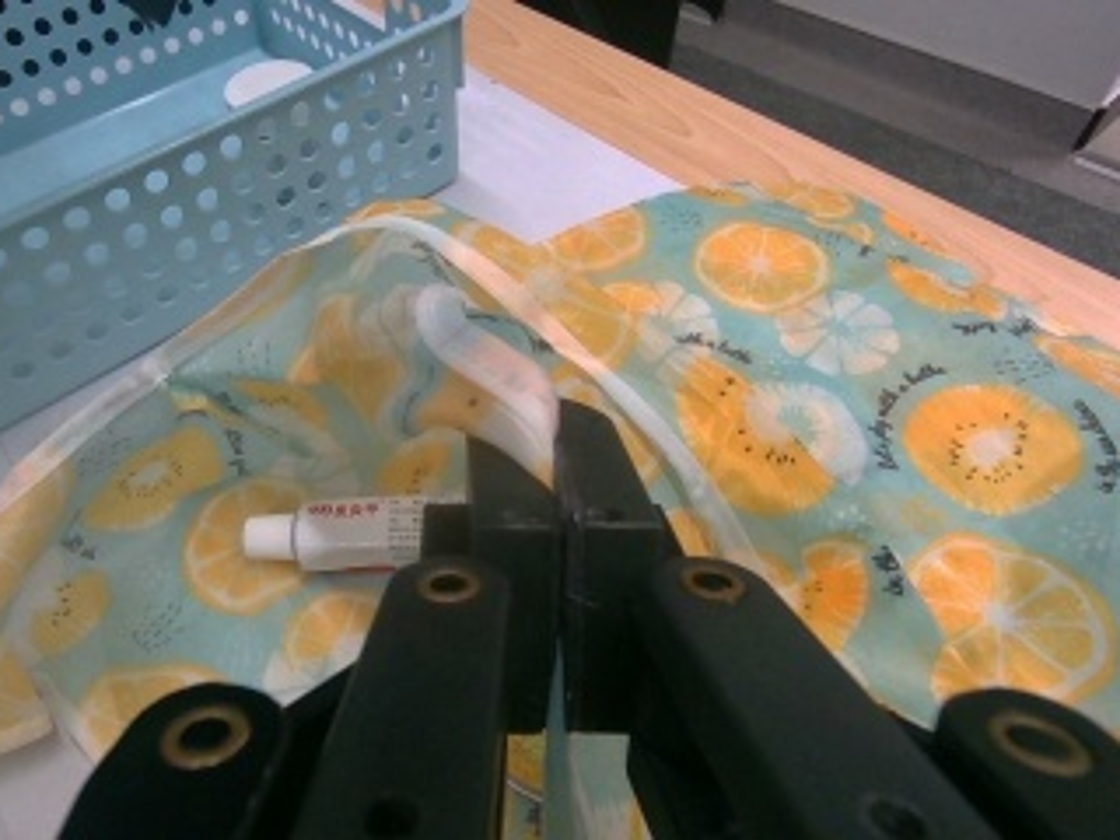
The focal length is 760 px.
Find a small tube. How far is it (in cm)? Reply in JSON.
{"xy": [337, 526], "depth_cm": 22.8}
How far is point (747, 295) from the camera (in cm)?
29.5
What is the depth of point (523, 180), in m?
0.361
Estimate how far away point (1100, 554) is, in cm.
21.5
